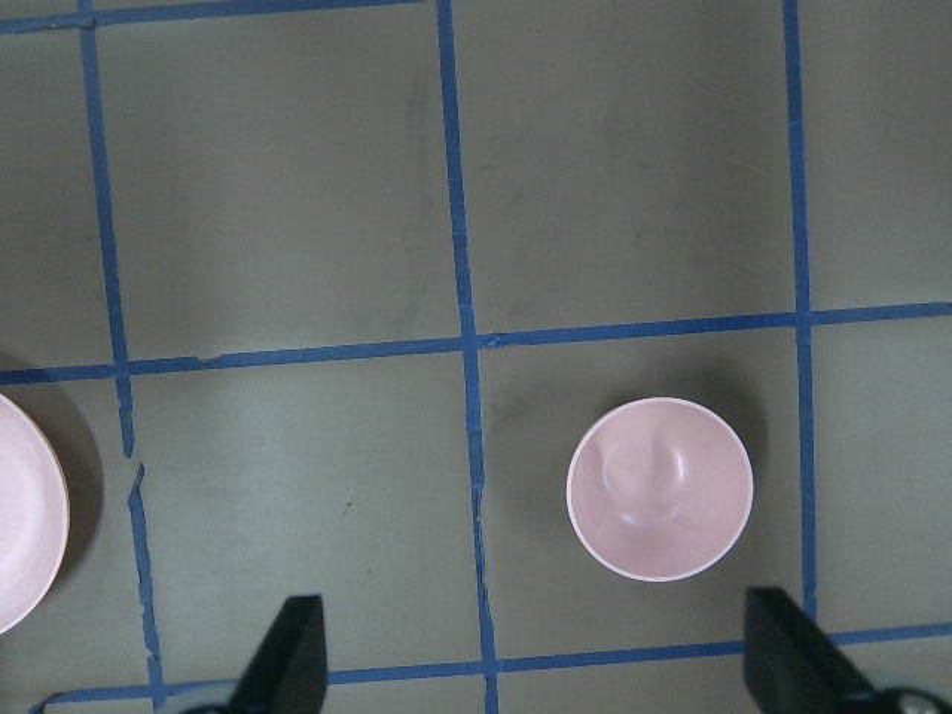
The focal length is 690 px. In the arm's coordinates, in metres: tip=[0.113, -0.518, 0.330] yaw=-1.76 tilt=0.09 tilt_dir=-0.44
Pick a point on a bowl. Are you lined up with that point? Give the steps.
Bowl: pixel (659, 490)
Spot straight below the gripper: (491, 432)
Gap right in the picture ≈ 0.116 m
Gap up in the picture ≈ -0.043 m
Picture right, in the arm's axes = (cos(yaw), sin(yaw)) = (cos(-1.76), sin(-1.76)) = (-0.188, -0.982)
Picture up, in the arm's axes = (-sin(yaw), cos(yaw)) = (0.982, -0.188)
Move = gap right × picture right + gap up × picture up = 0.116 × (-0.188, -0.982) + (-0.043) × (0.982, -0.188) = (-0.064, -0.106) m
Goal = tip + move = (0.113, -0.518) + (-0.064, -0.106) = (0.049, -0.624) m
Distance to move = √((-0.064)² + (-0.106)²) = 0.124 m
Lined up (within 0.02 m)? 0.124 ≥ 0.02, so no
